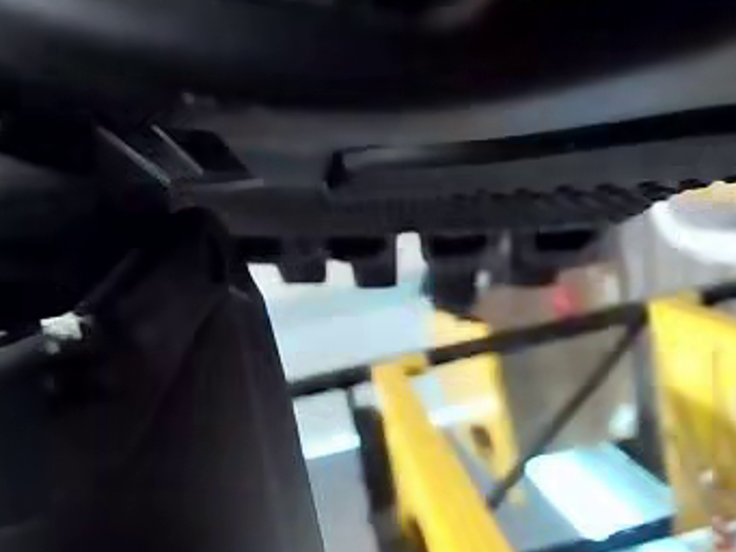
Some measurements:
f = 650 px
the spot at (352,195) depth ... 0.08 m
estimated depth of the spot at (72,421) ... 0.05 m
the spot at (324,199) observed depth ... 0.08 m
